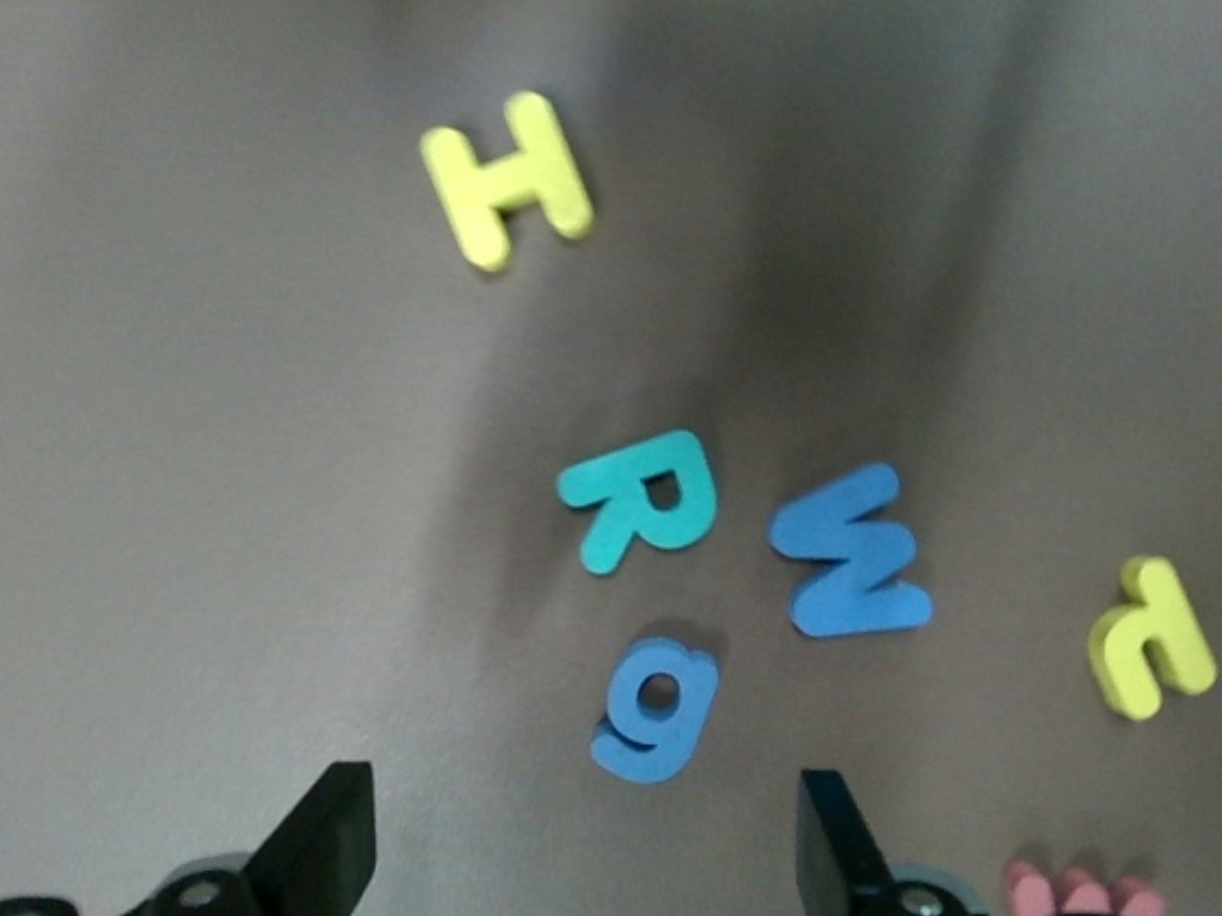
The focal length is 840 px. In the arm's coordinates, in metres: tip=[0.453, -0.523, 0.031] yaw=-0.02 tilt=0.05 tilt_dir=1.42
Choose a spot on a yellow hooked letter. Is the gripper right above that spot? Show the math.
Yellow hooked letter: pixel (1151, 641)
Spot straight below the gripper: (594, 760)
Offset right in the image ≈ 0.133 m
Offset up in the image ≈ 0.025 m
Image right, in the arm's axes = (cos(yaw), sin(yaw)) = (cos(-0.02), sin(-0.02)) = (1.000, -0.020)
Image up, in the arm's axes = (-sin(yaw), cos(yaw)) = (0.020, 1.000)
Move = offset right × image right + offset up × image up = 0.133 × (1.000, -0.020) + 0.025 × (0.020, 1.000) = (0.134, 0.022) m
New position = tip + move = (0.453, -0.523) + (0.134, 0.022) = (0.587, -0.501) m
Length of the move = √(0.134² + 0.022²) = 0.136 m
Lined up (within 0.02 m)? 0.136 ≥ 0.02, so no
